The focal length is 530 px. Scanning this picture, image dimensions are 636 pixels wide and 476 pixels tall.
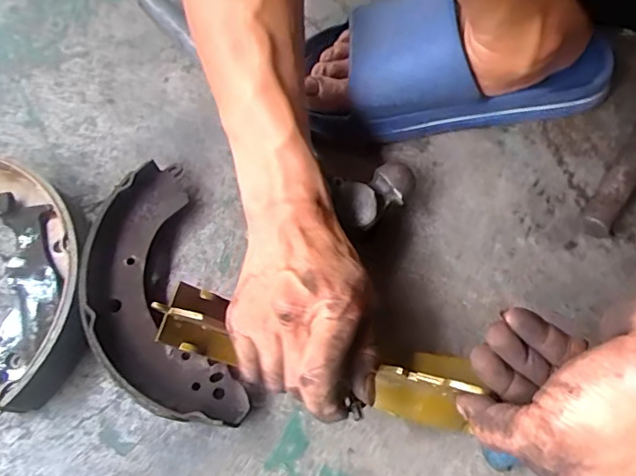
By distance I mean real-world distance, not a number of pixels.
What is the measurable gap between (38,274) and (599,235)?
429mm

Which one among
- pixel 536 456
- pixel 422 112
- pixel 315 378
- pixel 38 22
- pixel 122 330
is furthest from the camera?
pixel 38 22

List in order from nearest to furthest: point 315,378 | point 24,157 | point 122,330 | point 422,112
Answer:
point 315,378, point 122,330, point 422,112, point 24,157

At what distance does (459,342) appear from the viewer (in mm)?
388

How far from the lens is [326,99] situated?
0.440 metres

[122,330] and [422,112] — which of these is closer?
[122,330]

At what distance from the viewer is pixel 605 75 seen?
1.446 ft

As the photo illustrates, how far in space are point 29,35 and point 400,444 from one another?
19.79 inches

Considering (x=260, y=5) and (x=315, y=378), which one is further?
(x=260, y=5)

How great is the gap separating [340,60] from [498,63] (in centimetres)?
12.9

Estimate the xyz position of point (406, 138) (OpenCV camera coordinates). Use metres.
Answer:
(0.076, -0.087, 0.456)

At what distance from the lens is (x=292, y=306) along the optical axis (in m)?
0.296

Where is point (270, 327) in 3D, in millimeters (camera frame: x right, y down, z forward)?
(-27, 52, 311)

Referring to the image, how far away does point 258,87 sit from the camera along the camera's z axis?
34.0 centimetres

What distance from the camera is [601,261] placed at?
15.92 inches

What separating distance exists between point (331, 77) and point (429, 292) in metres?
0.196

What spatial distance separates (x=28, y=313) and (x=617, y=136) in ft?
1.620

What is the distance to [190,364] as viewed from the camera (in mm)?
375

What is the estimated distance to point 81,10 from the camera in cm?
53.3

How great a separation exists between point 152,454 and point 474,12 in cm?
37.1

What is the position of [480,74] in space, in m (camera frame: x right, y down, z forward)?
(0.126, -0.127, 0.405)

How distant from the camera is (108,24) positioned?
0.523m

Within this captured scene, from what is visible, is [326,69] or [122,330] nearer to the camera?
[122,330]
